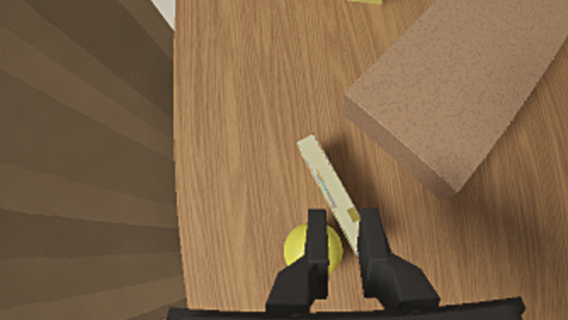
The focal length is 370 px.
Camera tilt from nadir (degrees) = 14
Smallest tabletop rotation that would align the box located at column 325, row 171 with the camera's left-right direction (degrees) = 63
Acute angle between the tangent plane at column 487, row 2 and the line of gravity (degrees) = 90
